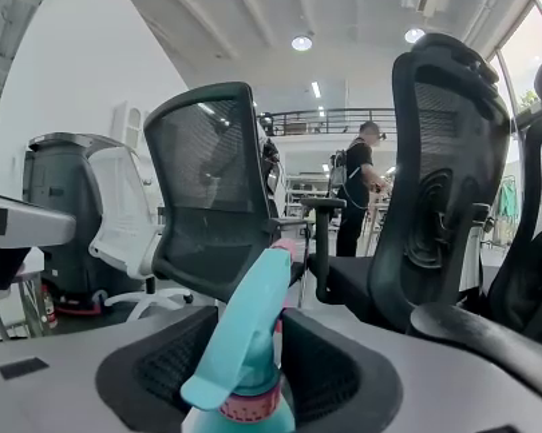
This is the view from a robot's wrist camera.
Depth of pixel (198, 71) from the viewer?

Maybe 5.393 meters.

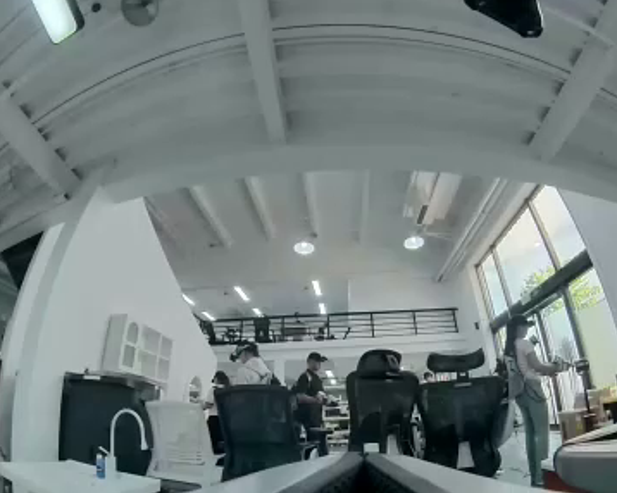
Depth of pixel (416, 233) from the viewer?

Maybe 5.975 meters.

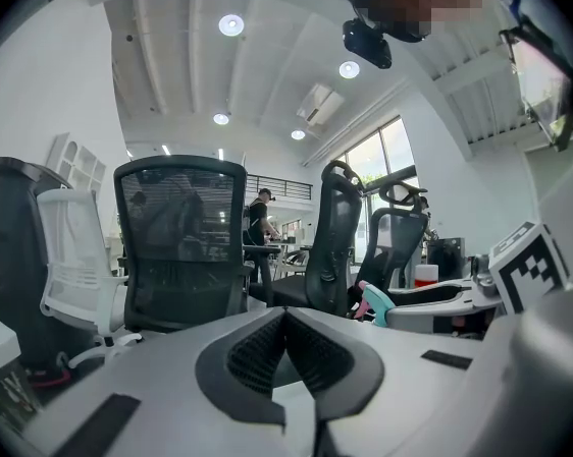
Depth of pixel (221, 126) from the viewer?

Maybe 4.643 meters.

